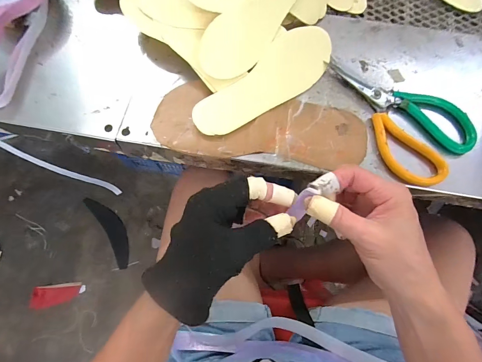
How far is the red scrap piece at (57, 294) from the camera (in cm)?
99.2
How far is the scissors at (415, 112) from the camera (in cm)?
34.1
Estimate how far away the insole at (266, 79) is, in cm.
35.6
